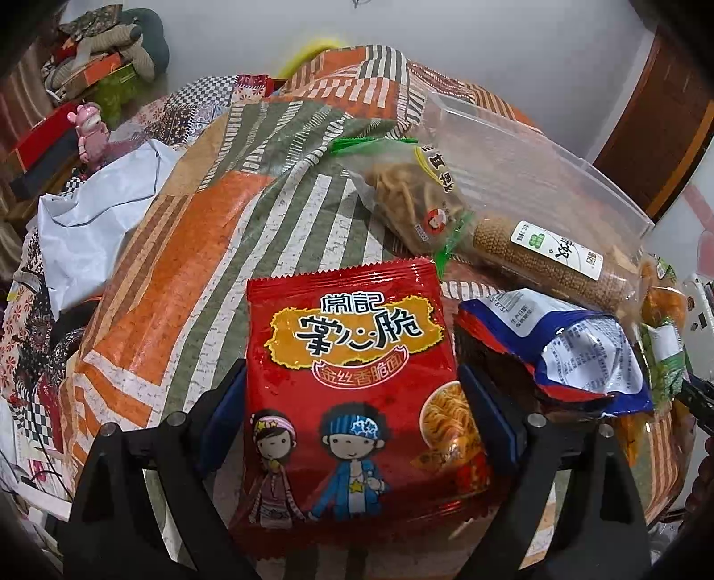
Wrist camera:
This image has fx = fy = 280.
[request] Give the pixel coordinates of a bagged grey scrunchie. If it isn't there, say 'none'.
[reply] none
[request] Looking at this photo, what's the depth of the patchwork quilt-covered bed located at column 213, row 249? Answer in cm. Answer in a sentence. If it isn't there, say 'none'.
[reply] I'd say 16.0 cm.
[request] how far between pixel column 341, row 318 and pixel column 297, row 492
Answer in cm. Tell me briefly.
[reply] Roughly 6.6 cm.
[request] Pixel column 583, row 392 is how far from the camera? Answer in cm. Answer in a sentence.
[reply] It's about 6.6 cm away.
[request] Locate the flat red crinkly noodle-snack packet with one point. If it isn't there, say 'none'.
[reply] column 352, row 396
